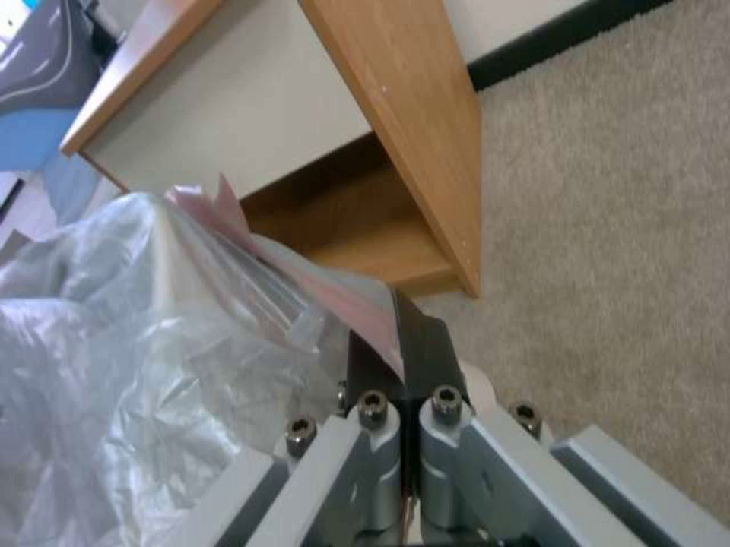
**Question:** Which lies at the greater depth: the point at (53, 124) or the point at (338, 184)?
A) the point at (53, 124)
B) the point at (338, 184)
**Answer:** A

**Question:** Which of these two is further from the camera: the point at (670, 369), the point at (411, 197)?
A) the point at (411, 197)
B) the point at (670, 369)
**Answer:** A

**Question:** Could you estimate how far the point at (597, 312) is from the camera?
A) 30.0 centimetres
B) 47.4 centimetres
C) 118.8 centimetres
D) 75.1 centimetres
**Answer:** B

**Question:** I need to know: is the point at (458, 151) over 100 centimetres from the camera?
A) No
B) Yes
**Answer:** A

**Question:** In this picture, how far from the camera is the point at (526, 170)?
A) 539.9 centimetres
B) 261.5 centimetres
C) 126.6 centimetres
D) 61.3 centimetres
**Answer:** D

**Question:** Please compute the straight-line distance between the point at (458, 151) and the point at (597, 312).
A) 14.2 centimetres
B) 25.8 centimetres
**Answer:** B

